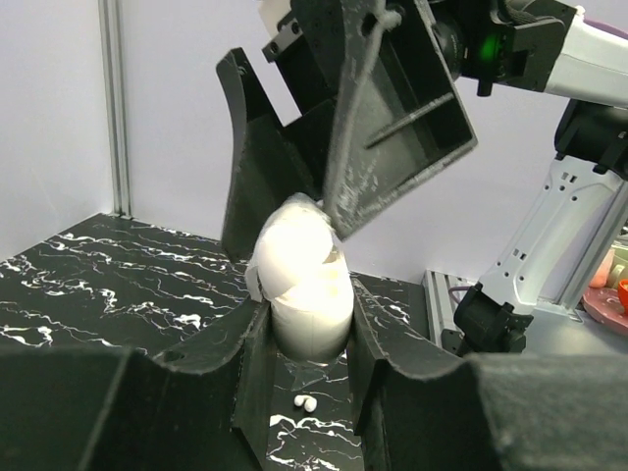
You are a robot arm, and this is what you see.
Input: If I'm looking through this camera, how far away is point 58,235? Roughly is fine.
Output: 745 mm, roughly.
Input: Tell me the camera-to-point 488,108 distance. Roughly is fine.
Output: Maybe 708 mm.
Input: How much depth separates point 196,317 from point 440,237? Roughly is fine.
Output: I'd say 228 mm.
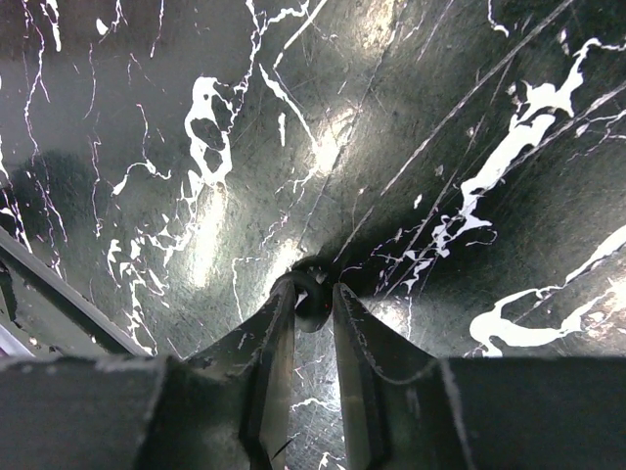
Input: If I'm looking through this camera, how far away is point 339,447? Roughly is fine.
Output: 200 mm, roughly.
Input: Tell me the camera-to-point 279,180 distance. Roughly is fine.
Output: Maybe 143 mm.
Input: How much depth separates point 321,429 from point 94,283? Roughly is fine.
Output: I'd say 58 mm.
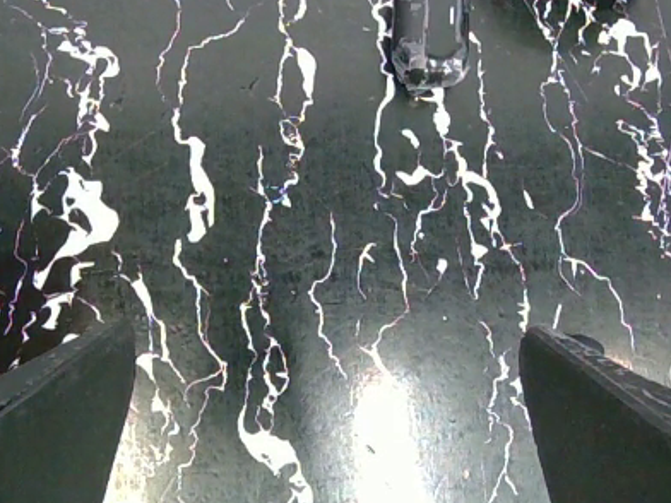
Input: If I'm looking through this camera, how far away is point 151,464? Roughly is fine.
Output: 302 mm, roughly.
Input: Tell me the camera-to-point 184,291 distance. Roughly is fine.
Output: Maybe 316 mm.
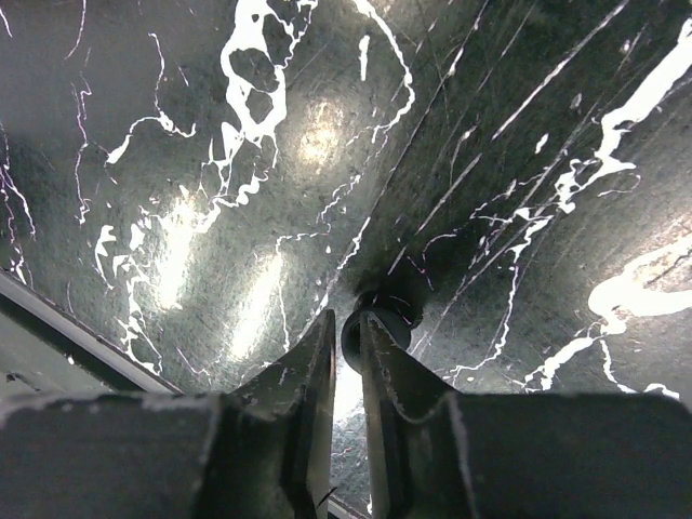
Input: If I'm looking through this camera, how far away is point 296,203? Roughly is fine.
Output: 145 mm, roughly.
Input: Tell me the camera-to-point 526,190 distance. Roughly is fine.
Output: Maybe 115 mm.
